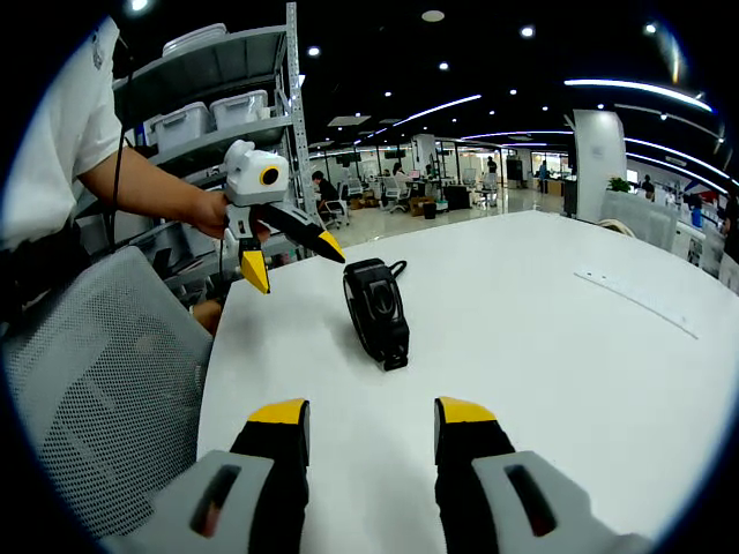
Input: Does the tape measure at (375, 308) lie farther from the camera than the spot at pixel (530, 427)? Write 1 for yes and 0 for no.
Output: 1
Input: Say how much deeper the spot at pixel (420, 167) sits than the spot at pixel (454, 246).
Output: ~4.64 m.
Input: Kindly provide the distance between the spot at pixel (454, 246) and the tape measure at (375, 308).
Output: ~0.38 m.
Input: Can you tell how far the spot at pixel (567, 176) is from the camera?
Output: ~3.90 m.
